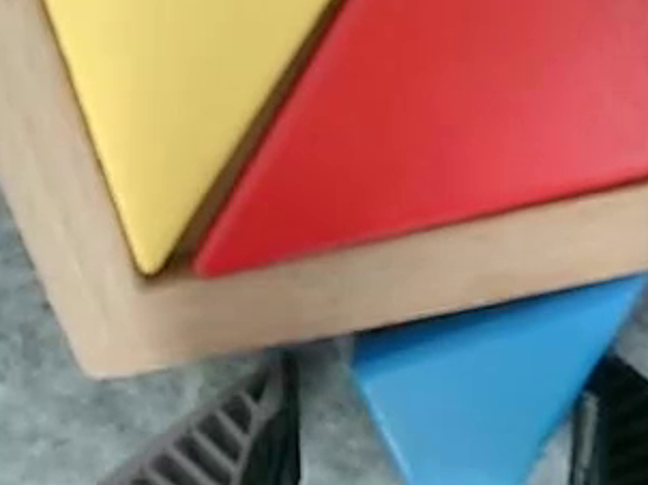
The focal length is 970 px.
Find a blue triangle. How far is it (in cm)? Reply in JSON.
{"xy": [470, 391], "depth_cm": 11.4}
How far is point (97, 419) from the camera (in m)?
0.124
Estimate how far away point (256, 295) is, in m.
0.108
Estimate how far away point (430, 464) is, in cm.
11.8
